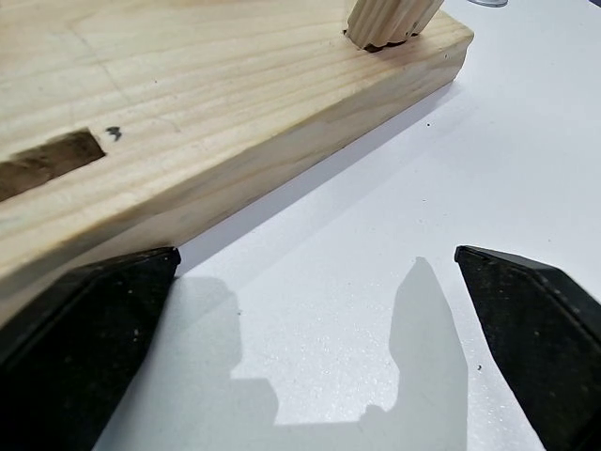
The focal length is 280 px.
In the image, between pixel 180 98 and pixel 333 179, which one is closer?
pixel 180 98

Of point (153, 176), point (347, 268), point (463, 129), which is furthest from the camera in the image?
point (463, 129)

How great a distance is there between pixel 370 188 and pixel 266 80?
66 mm

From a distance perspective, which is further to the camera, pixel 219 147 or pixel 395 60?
pixel 395 60

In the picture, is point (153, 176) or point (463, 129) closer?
point (153, 176)

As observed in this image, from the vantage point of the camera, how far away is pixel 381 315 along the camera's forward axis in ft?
0.356

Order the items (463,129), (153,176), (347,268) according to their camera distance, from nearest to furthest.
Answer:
1. (153,176)
2. (347,268)
3. (463,129)

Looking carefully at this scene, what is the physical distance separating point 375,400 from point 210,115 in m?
0.112

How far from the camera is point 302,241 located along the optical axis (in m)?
0.119

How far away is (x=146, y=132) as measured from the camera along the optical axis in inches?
3.58

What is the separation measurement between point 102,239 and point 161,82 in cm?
6.1

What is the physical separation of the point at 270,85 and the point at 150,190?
0.212 feet

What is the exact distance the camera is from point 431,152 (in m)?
0.160

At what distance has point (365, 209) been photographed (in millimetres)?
133

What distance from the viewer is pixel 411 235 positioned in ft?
0.426

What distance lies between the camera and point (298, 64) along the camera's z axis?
0.410 ft

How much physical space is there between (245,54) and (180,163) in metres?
0.064

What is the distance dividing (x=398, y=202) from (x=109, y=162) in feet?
0.379

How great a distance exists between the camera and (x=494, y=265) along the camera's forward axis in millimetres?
83

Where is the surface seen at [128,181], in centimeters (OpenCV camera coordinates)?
(-5.3, -1.7, 8.2)

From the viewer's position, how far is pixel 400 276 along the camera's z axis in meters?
0.118

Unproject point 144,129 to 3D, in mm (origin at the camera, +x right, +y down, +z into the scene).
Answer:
(-53, -35, 91)

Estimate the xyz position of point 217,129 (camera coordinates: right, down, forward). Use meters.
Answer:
(-0.033, -0.038, 0.099)
